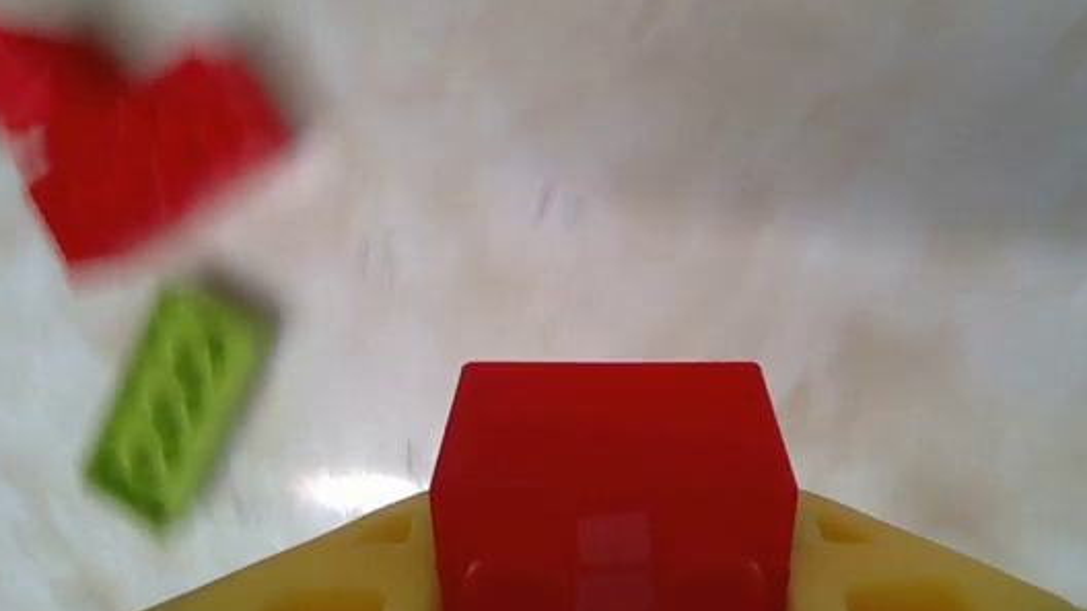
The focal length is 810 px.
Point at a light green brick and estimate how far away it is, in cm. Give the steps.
Location: (178, 400)
Opposite edges: (132, 509), (230, 291)
Size in pixels = √((230 − 132)² + (509 − 291)²) = 239 px
Actual size ≈ 6.5 cm
Depth = focal length × actual size ÷ size in pixels = 810 × 6.5 ÷ 239 = 22.0 cm
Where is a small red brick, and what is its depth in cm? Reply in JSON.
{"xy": [610, 513], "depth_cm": 6.9}
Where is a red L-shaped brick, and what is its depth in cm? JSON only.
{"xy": [126, 142], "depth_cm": 20.4}
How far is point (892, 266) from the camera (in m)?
0.187
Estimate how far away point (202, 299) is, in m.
0.212
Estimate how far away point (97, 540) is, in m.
0.236
